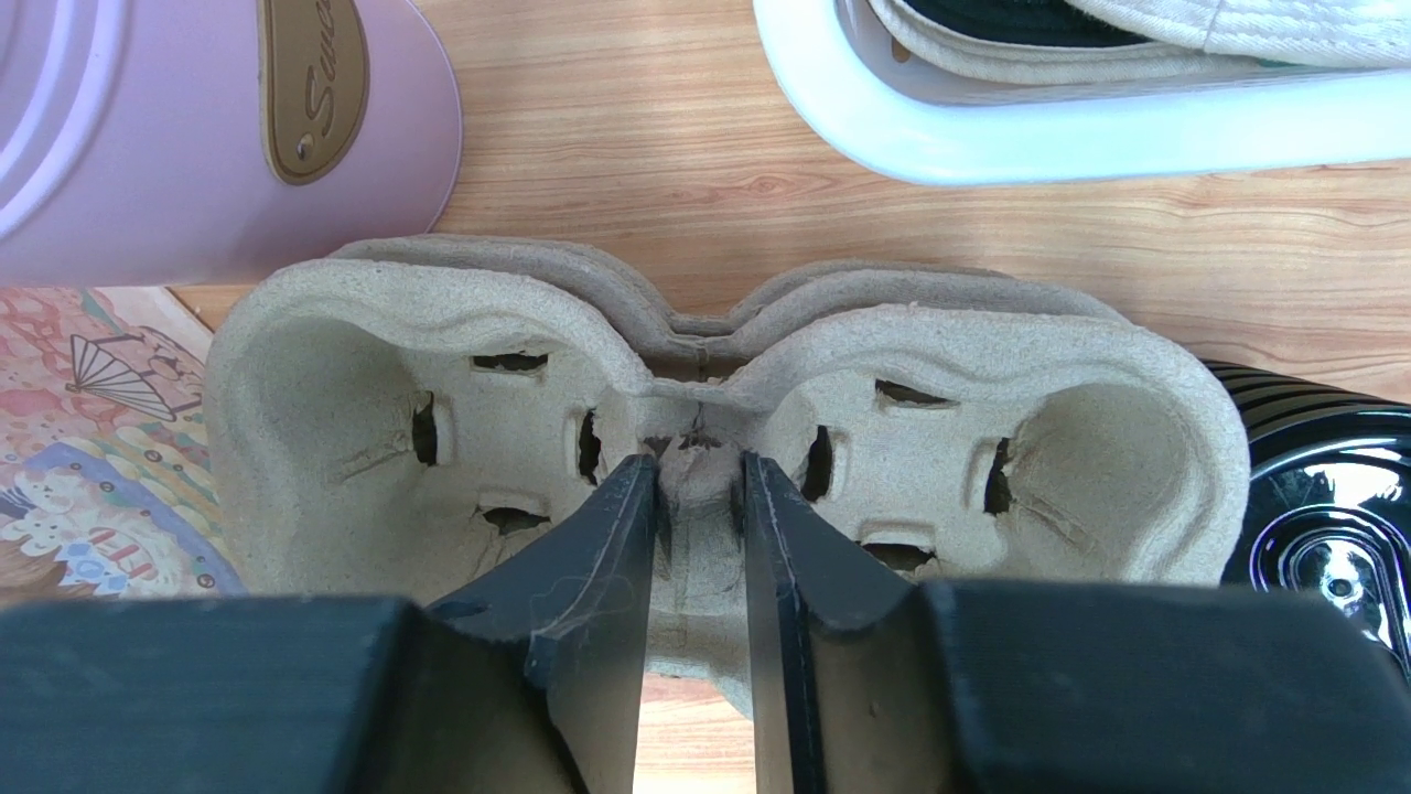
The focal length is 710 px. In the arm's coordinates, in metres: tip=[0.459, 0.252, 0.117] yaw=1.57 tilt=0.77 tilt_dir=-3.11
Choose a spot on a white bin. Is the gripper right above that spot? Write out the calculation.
White bin: pixel (1026, 152)
Spot straight below the gripper: (693, 476)
Gap right in the image ≈ 0.062 m
Gap up in the image ≈ 0.062 m
Image right, in the arm's axes = (cos(yaw), sin(yaw)) = (cos(1.57), sin(1.57)) = (0.001, 1.000)
Image up, in the arm's axes = (-sin(yaw), cos(yaw)) = (-1.000, 0.001)
Move = gap right × image right + gap up × image up = 0.062 × (0.001, 1.000) + 0.062 × (-1.000, 0.001) = (-0.062, 0.062) m
Goal = tip + move = (0.459, 0.252) + (-0.062, 0.062) = (0.397, 0.314) m
Length of the move = √((-0.062)² + 0.062²) = 0.088 m
Lined up (within 0.02 m)? 0.088 ≥ 0.02, so no
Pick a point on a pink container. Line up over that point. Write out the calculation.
Pink container: pixel (197, 133)
Spot straight below the gripper: (693, 476)
Gap right in the image ≈ -0.088 m
Gap up in the image ≈ 0.067 m
Image right, in the arm's axes = (cos(yaw), sin(yaw)) = (cos(1.57), sin(1.57)) = (0.001, 1.000)
Image up, in the arm's axes = (-sin(yaw), cos(yaw)) = (-1.000, 0.001)
Move = gap right × image right + gap up × image up = -0.088 × (0.001, 1.000) + 0.067 × (-1.000, 0.001) = (-0.067, -0.088) m
Goal = tip + move = (0.459, 0.252) + (-0.067, -0.088) = (0.392, 0.164) m
Length of the move = √((-0.067)² + (-0.088)²) = 0.111 m
Lined up before the move (within 0.02 m)? 0.111 ≥ 0.02, so no
